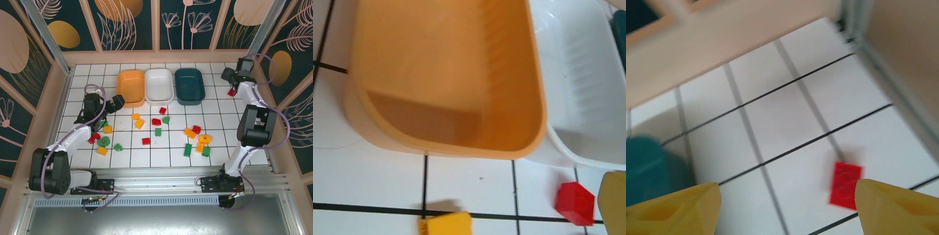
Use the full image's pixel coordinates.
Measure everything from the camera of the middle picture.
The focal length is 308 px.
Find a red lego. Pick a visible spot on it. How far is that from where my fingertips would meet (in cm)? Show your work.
Where the fingertips would meet: pixel (448, 186), depth: about 9.4 cm
Red lego: pixel (575, 202), depth: about 30.1 cm
Forward = object depth - fingertip depth = 30.1 - 9.4 = 20.7 cm
Right of the fingertips: about 12.8 cm
Down from the fingertips: about 9.2 cm
Straight-line distance = sqrt(forward^2 + right^2 + down^2) = sqrt(20.7^2 + 12.8^2 + 9.2^2) = 26.0 cm
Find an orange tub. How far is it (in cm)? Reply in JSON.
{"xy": [445, 42], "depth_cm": 31.2}
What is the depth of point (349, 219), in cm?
20.6
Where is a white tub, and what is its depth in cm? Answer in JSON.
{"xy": [585, 88], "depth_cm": 40.6}
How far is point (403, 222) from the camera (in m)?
0.225
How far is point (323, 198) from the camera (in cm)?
20.2
